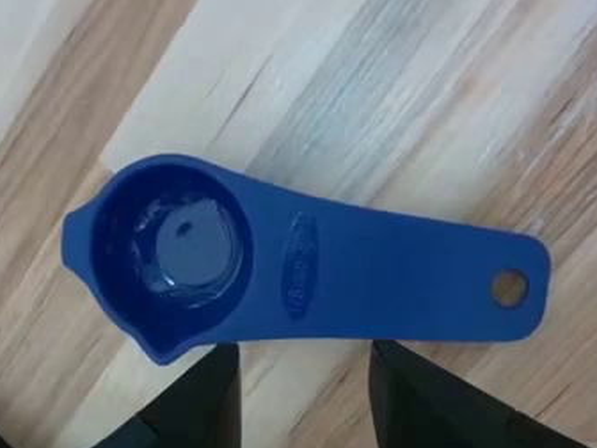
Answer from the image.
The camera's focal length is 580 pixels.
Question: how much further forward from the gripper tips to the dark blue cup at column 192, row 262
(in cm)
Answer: approximately 7.0 centimeters

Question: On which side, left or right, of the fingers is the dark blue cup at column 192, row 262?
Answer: left

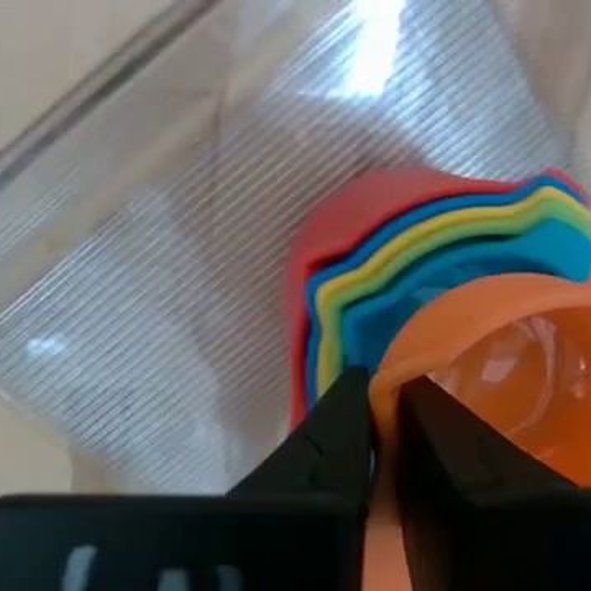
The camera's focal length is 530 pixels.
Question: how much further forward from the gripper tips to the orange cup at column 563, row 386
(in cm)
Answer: approximately 2.5 centimeters

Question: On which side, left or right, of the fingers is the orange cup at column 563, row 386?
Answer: right

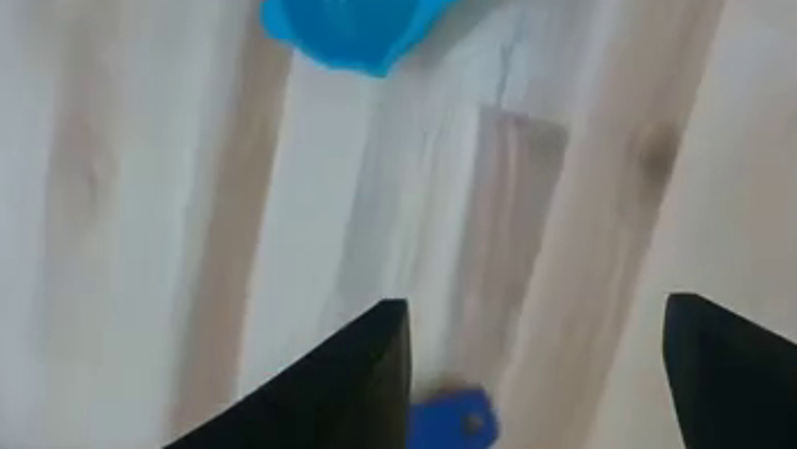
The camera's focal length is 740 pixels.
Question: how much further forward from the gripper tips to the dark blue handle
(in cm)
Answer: approximately 17.9 centimeters

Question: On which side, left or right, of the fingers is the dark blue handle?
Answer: left

